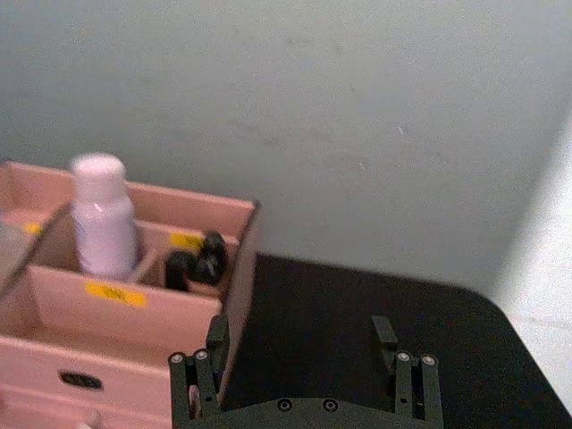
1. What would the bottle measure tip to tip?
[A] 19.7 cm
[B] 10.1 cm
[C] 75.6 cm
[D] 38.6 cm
B
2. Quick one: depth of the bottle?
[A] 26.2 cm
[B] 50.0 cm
A
